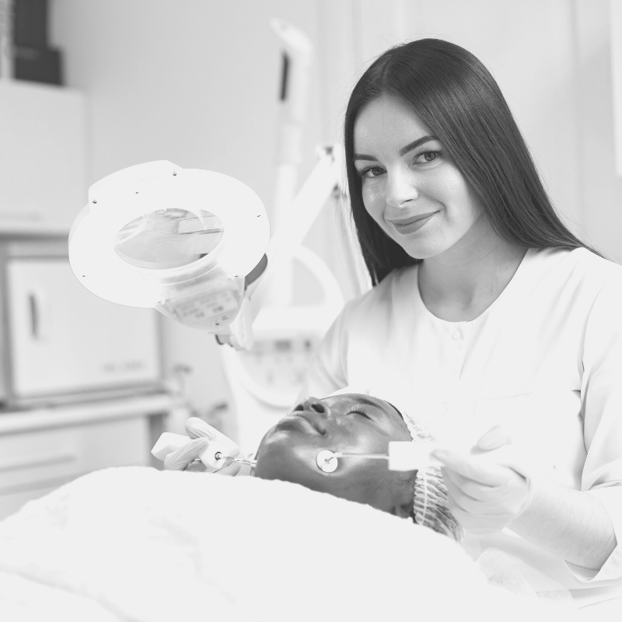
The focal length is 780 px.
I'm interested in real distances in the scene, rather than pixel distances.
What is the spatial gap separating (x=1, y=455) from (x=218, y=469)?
5.75 feet

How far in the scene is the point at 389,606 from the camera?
2.45 ft

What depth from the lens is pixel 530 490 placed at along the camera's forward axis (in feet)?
2.71

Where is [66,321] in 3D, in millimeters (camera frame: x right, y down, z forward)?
(-889, 38, 2836)

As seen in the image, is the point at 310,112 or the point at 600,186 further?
the point at 310,112

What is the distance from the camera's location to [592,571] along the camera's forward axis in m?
1.00

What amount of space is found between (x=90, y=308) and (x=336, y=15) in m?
1.38

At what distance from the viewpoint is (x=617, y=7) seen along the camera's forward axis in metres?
1.48

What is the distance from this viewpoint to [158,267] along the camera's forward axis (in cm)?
113

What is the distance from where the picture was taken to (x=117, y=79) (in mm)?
3174

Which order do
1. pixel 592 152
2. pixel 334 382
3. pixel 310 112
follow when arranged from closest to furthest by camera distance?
pixel 334 382 → pixel 592 152 → pixel 310 112

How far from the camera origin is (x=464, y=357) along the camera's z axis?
1273 mm

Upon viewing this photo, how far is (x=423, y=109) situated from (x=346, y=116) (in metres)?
0.19

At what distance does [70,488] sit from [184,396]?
2069 millimetres

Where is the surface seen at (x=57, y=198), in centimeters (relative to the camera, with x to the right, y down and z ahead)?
(-101, -45, 312)

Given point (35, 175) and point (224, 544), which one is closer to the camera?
point (224, 544)

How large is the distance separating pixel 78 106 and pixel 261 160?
1087mm

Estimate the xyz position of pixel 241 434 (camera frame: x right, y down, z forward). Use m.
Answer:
(-0.16, 0.28, 1.76)

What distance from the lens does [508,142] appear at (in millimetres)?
1212

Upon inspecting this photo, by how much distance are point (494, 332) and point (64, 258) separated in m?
2.03

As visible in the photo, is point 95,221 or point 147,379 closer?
point 95,221

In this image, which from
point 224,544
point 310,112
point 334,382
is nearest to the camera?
point 224,544

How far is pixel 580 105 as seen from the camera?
1.73 meters
